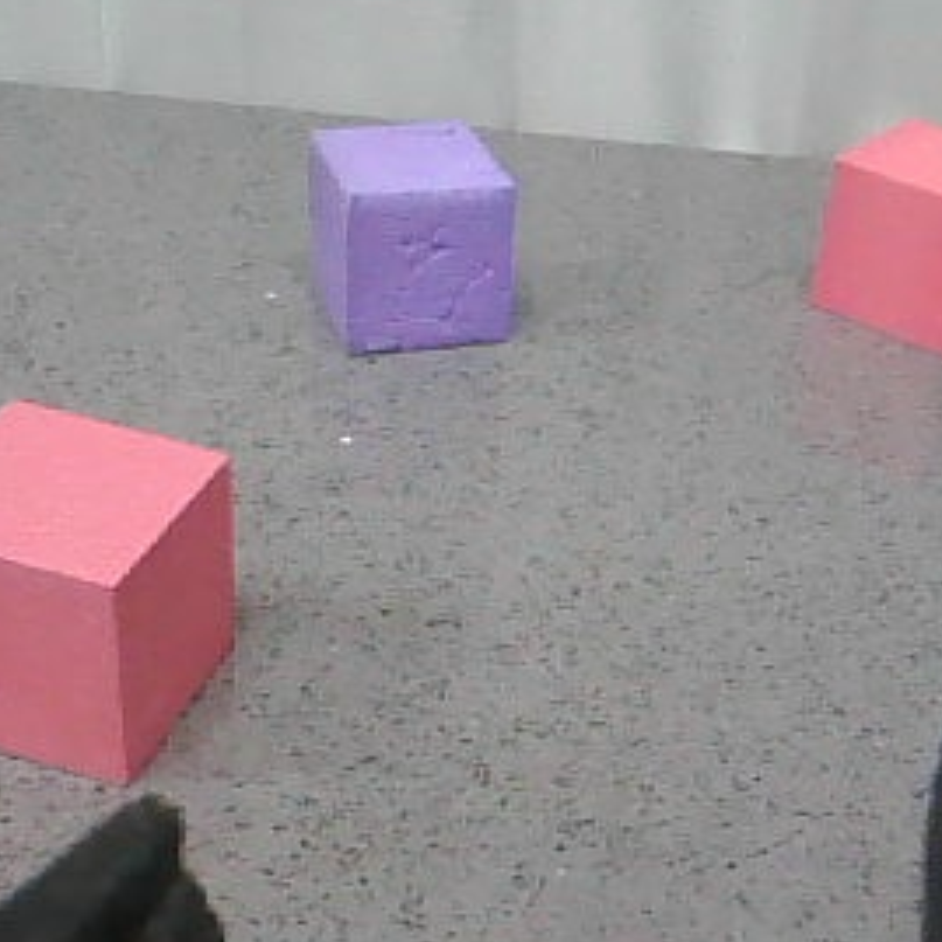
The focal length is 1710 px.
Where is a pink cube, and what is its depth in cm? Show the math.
Position in the image: (57, 562)
Opposite edges: (5, 752), (97, 421)
Size in the image = √((97 - 5)² + (752 - 421)²) = 344 px
Real size ≈ 8.4 cm
Distance from the camera = focal length × real size / size in the image = 1710 × 8.4 / 344 = 41.8 cm
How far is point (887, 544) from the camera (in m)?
0.529
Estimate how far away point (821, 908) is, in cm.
40.1
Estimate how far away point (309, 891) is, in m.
0.393
